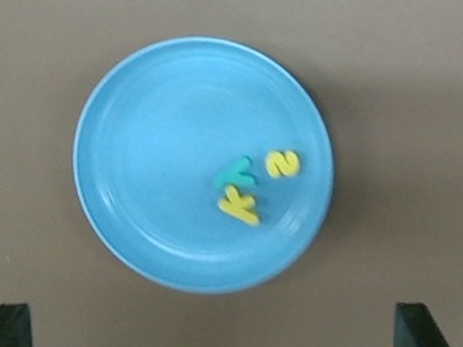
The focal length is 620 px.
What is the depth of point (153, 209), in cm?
49.0
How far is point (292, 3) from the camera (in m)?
0.465
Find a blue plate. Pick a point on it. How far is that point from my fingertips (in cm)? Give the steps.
Where the fingertips would meet: at (215, 316), depth ≈ 16.4 cm
Blue plate: at (191, 105), depth ≈ 47.6 cm
Ahead = object depth - fingertip depth = 47.6 - 16.4 = 31.2 cm
Right of the fingertips ≈ -3.8 cm
Down from the fingertips ≈ -4.6 cm
Total distance = √(ahead² + right² + down²) = √(31.2² + (-3.8)² + (-4.6)²) = 31.8 cm
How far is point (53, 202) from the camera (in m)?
0.505
